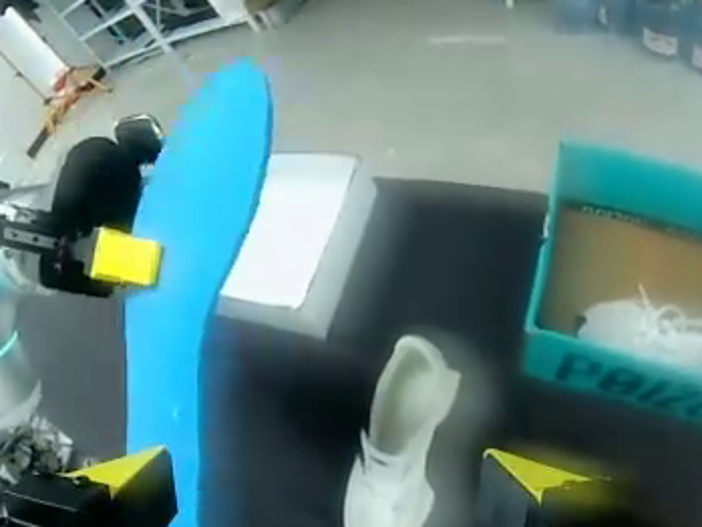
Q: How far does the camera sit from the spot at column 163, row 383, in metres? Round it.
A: 0.18 m
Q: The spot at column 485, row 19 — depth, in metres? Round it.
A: 2.25 m
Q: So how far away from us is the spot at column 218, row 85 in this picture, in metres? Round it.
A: 0.21 m
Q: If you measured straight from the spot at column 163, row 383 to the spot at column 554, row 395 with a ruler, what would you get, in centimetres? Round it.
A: 50 cm
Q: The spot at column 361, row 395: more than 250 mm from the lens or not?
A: yes
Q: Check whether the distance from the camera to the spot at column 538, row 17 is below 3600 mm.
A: yes
